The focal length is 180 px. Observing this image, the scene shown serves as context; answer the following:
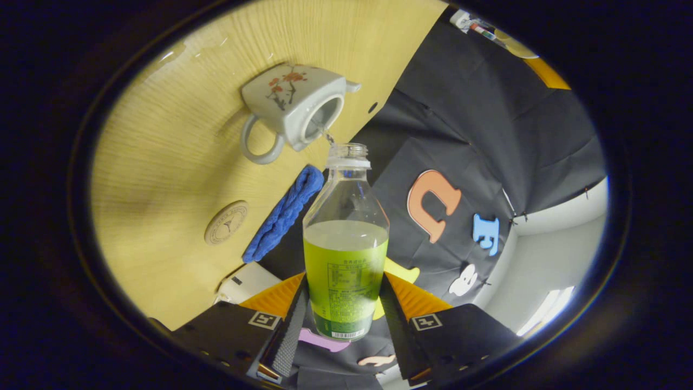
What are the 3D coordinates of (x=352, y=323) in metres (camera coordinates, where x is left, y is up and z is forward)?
(-0.003, -0.111, 0.104)

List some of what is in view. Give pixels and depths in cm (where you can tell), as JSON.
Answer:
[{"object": "round coaster", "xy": [226, 222], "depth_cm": 23.5}, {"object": "white box", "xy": [247, 282], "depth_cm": 39.5}, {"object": "water bottle", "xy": [347, 244]}, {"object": "white teapot", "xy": [292, 105], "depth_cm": 9.1}, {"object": "folded blue cloth", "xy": [283, 214], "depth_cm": 46.1}]

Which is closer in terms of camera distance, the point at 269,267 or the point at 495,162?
the point at 269,267

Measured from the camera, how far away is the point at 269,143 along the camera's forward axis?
0.216 m

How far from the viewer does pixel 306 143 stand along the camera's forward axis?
136mm

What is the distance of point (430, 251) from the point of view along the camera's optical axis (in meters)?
0.747

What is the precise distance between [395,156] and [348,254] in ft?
2.322

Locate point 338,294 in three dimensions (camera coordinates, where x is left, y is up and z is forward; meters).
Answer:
(0.007, -0.071, 0.100)

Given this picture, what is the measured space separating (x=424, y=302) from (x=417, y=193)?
71.2 centimetres

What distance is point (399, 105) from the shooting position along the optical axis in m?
0.747

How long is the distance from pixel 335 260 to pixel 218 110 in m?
0.161

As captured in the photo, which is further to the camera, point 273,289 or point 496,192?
point 496,192

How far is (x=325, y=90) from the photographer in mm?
98

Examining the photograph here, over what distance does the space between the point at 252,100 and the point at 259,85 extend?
0.048ft

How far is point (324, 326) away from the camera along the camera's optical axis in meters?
0.110

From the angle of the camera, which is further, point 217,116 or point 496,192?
point 496,192

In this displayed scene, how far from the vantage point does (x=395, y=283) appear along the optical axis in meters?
0.112

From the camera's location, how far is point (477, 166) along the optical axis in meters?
0.832
